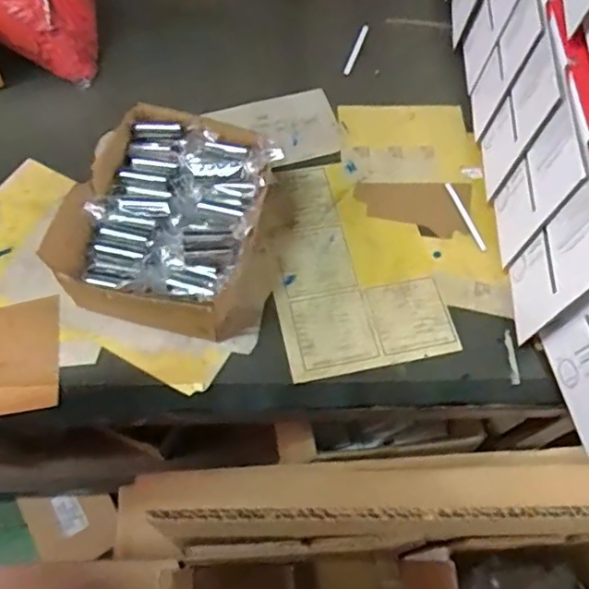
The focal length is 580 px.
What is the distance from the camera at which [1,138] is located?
69.9 centimetres

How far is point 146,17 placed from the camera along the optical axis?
774 millimetres

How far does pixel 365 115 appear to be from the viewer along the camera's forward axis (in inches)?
28.91

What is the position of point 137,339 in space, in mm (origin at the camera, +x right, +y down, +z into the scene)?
(-161, 46, 594)

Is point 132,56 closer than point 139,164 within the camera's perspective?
No

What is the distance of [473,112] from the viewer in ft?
2.285

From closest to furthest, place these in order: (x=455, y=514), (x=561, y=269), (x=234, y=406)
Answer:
(x=455, y=514)
(x=561, y=269)
(x=234, y=406)

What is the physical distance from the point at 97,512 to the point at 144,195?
720mm

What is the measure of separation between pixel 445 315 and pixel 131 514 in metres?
0.424

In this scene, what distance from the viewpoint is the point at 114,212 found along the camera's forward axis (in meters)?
0.589

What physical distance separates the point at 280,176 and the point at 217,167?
0.108 m

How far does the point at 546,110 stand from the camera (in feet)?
1.777

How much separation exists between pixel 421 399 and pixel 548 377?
13.1cm

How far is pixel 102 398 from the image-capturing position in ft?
1.822

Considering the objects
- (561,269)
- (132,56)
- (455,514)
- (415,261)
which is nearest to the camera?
(455,514)

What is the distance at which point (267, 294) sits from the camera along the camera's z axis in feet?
2.006

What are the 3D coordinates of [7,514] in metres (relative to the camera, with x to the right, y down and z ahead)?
(-0.606, 0.465, 1.230)

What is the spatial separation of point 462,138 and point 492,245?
14.8 centimetres

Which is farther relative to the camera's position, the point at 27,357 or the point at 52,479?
the point at 52,479

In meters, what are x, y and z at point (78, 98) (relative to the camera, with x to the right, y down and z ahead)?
(-0.272, -0.246, 0.731)

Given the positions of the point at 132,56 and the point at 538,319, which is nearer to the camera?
the point at 538,319

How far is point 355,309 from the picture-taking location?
24.25 inches

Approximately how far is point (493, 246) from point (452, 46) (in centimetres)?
29.2
